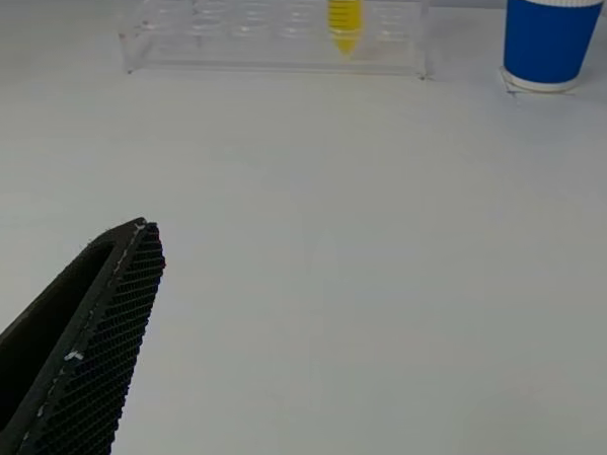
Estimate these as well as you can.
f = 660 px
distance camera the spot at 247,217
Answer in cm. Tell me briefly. From the viewpoint of this photo, the spot at 247,217 is 36.9 cm away.
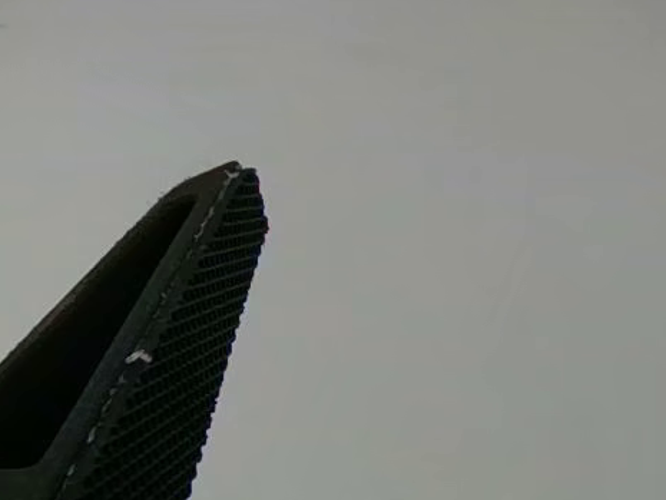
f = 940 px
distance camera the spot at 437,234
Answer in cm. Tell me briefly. From the viewpoint of this photo, the spot at 437,234 is 33.1 cm away.
